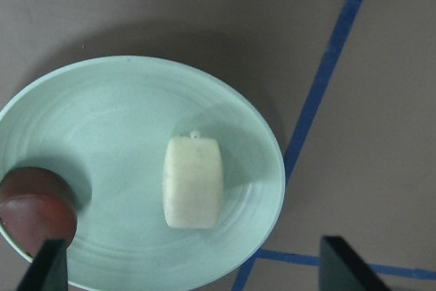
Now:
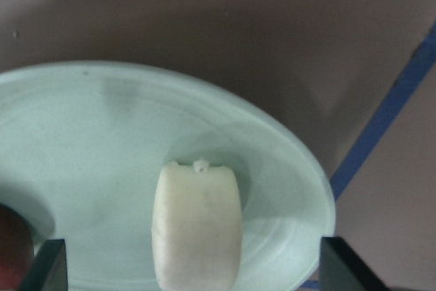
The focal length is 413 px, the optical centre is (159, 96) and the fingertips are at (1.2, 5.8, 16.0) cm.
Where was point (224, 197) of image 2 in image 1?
[210, 152]
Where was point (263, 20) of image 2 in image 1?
[230, 37]
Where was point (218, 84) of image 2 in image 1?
[207, 72]
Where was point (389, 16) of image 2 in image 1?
[304, 34]
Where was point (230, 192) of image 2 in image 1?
[214, 149]
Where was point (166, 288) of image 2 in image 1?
[172, 220]
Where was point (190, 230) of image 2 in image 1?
[188, 171]
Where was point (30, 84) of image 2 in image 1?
[90, 76]
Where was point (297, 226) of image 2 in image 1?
[263, 186]
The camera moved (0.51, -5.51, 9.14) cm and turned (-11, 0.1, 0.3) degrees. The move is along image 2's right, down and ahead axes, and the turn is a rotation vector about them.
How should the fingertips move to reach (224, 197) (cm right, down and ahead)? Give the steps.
Match in image 1: (210, 152)
Lens distortion: small
With the camera's turn undone = (210, 152) rotated by (11, -0.1, -0.3) degrees = (209, 72)
Parallax in y = 72 − 197 = -125 px
Pixels from centre = 72 − 96 = -24 px
Depth = (focal length × move down − pixels from centre × move ahead) / parallax = (413 × (-5.51) − (-24) × 9.14) / (-125) = (-2275.63 − (-219.36)) / (-125) = -2056.27 / (-125) = 16.5 cm
Right of the camera = (x − centre x) × depth / focal length = (224 − 159) × 16.5 / 413 = 2.6 cm
Down from the camera = (y − centre y) × depth / focal length = (197 − 96) × 16.5 / 413 = 4.0 cm
Offset = (right, down, depth) − fingertips = (2.6, 4.0, 16.5) − (1.2, 5.8, 16.0) = (1.4, -1.8, 0.5) cm
Between the fingers? maybe
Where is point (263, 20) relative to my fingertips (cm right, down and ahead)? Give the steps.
Match in image 1: (230, 37)
Lens distortion: small
With the camera's turn undone = (230, 37) rotated by (11, -0.1, -0.3) degrees = (232, -48)
Parallax in y = -48 − 20 = -68 px
Pixels from centre = -48 − 96 = -144 px
Depth = (focal length × move down − pixels from centre × move ahead) / parallax = (413 × (-5.51) − (-144) × 9.14) / (-68) = (-2275.63 − (-1316.16)) / (-68) = -959.47 / (-68) = 14.1 cm
Right of the camera = (x − centre x) × depth / focal length = (263 − 159) × 14.1 / 413 = 3.6 cm
Down from the camera = (y − centre y) × depth / focal length = (20 − 96) × 14.1 / 413 = -2.6 cm
Offset = (right, down, depth) − fingertips = (3.6, -2.6, 14.1) − (1.2, 5.8, 16.0) = (2.4, -8.4, -1.9) cm
Between the fingers? no
